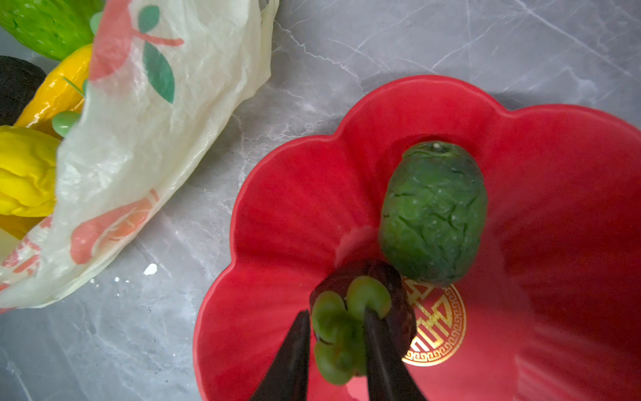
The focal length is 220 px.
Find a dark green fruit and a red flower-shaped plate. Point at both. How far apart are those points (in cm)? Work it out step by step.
Dark green fruit: at (435, 205), depth ≈ 10.2 cm
Red flower-shaped plate: at (532, 330), depth ≈ 13.7 cm
Offset across the image ≈ 10.5 cm
Depth offset = 13.7 − 10.2 = 3.5 cm
Distance = √(offset across the image² + depth offset²) = √(10.5² + 3.5²) = 11.1 cm
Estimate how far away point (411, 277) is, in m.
0.117
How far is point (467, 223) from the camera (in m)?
0.102
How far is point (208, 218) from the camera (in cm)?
18.8
